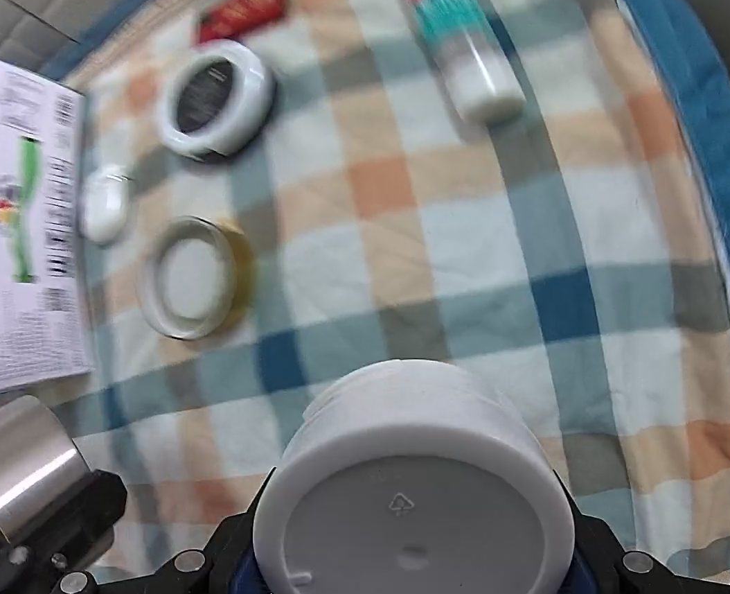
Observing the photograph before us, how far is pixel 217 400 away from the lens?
0.640 feet

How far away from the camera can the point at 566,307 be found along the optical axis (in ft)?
0.496

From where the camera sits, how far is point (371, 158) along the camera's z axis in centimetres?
17.8

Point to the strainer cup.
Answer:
(11, 464)

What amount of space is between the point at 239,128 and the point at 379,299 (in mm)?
115

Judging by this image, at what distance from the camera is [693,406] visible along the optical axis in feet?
0.423

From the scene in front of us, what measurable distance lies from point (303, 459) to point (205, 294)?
14.6 centimetres

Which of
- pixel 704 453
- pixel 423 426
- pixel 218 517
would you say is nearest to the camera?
pixel 423 426

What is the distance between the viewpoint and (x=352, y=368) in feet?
0.575

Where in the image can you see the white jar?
(416, 554)

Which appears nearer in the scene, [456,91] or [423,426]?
[423,426]

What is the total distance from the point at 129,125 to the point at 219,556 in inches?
10.07

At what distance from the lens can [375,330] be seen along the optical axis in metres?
0.173

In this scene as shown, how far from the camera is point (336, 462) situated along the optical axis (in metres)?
0.073

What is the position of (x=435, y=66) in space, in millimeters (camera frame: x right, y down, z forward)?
(28, -105, 171)

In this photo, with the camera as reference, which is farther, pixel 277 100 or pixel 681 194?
pixel 277 100

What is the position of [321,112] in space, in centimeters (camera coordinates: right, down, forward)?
(-2.2, -8.7, 18.7)

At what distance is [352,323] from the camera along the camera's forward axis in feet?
0.579
